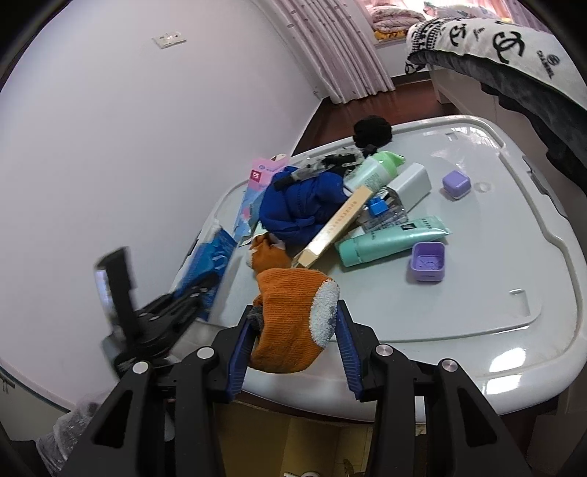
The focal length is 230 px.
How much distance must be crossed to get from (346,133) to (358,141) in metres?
1.157

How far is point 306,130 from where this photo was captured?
140.3 cm

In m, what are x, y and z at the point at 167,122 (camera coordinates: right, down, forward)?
(-0.435, -0.448, 0.573)

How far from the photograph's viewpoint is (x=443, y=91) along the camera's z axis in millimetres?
818

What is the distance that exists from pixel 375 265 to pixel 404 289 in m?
0.043

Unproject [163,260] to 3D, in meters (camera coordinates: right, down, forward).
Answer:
(-0.387, 0.017, 0.577)

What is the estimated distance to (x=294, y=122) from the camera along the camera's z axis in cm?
128.5

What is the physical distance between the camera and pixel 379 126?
314 mm

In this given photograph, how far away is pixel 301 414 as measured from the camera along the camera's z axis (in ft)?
0.625

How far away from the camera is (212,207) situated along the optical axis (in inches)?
29.31

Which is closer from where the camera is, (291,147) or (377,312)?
(377,312)

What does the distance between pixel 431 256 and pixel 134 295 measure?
0.648 meters

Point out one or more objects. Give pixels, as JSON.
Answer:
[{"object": "worktop", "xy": [513, 256]}, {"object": "bed", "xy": [532, 73]}, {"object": "wall socket", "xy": [168, 39]}]

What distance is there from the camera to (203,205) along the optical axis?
2.330ft

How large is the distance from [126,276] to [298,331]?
158 mm

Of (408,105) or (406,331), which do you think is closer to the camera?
(406,331)

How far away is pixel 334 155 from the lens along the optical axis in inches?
9.42

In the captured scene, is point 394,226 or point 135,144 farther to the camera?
point 135,144
